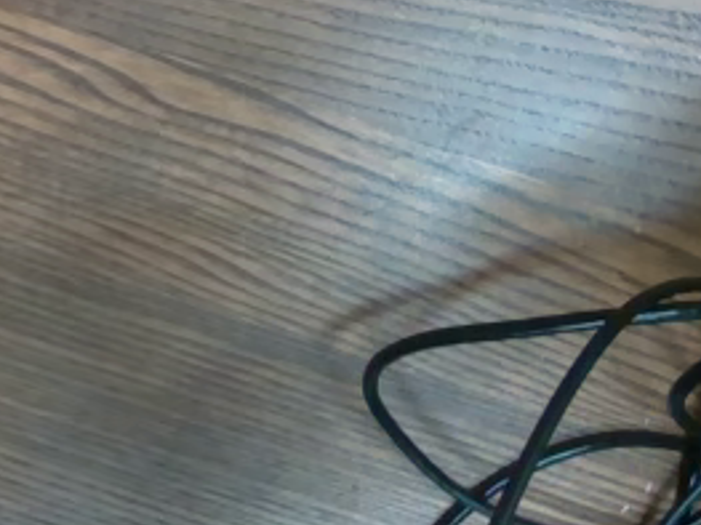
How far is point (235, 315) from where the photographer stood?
0.28 metres

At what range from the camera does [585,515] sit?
29.4 centimetres

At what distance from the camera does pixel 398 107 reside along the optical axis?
280 mm

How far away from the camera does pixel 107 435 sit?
0.28 meters

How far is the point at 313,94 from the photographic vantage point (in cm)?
27.9

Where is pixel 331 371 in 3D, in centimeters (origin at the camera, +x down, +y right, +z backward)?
(3.6, -0.6, -28.6)

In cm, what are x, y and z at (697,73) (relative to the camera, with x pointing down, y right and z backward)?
(-6.1, 11.2, -28.5)

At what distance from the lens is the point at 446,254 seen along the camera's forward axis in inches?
11.21

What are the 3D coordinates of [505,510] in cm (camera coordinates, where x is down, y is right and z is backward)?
(8.3, 5.2, -28.8)

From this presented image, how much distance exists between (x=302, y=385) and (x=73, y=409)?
7.6 centimetres

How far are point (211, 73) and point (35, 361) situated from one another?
110mm

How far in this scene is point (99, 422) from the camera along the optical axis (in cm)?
28.3

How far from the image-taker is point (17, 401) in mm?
281

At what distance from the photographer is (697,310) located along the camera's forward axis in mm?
290

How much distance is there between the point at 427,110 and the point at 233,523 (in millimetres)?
151

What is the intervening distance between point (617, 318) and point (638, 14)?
9.8 centimetres

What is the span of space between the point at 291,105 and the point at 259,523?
5.47 inches

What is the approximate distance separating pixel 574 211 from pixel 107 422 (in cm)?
16.8
